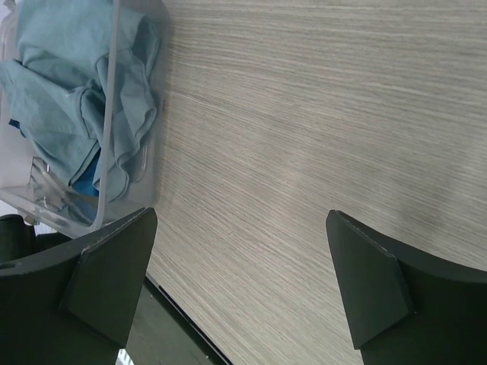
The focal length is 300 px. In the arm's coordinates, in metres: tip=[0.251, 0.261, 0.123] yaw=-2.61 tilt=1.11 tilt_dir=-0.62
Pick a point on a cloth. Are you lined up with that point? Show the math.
Cloth: at (55, 87)
Spot straight below the gripper: (328, 215)
Error right in the image ≈ -0.325 m
Error up in the image ≈ 0.157 m
Image right, in the arm's axes = (cos(yaw), sin(yaw)) = (cos(-2.61), sin(-2.61)) = (-0.862, -0.507)
Image up, in the arm's axes = (-sin(yaw), cos(yaw)) = (0.507, -0.862)
Move = error right × image right + error up × image up = -0.325 × (-0.862, -0.507) + 0.157 × (0.507, -0.862) = (0.360, 0.029) m
Goal = tip + move = (0.251, 0.261) + (0.360, 0.029) = (0.611, 0.290) m
Distance to move = √(0.360² + 0.029²) = 0.361 m
Lined up (within 0.02 m)? 0.361 ≥ 0.02, so no
